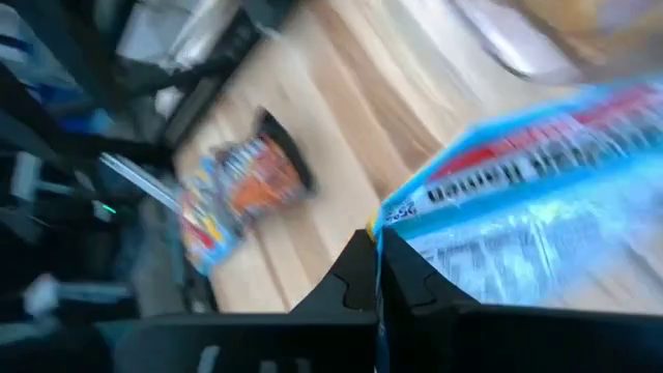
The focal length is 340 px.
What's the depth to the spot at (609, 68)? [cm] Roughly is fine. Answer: 24 cm
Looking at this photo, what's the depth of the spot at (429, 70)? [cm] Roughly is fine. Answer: 33 cm
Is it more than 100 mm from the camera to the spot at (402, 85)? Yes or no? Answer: Yes
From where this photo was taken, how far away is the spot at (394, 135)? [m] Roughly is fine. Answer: 0.35 m
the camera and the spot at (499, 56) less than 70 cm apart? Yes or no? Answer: Yes
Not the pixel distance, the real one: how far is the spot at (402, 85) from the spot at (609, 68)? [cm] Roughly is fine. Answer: 17 cm
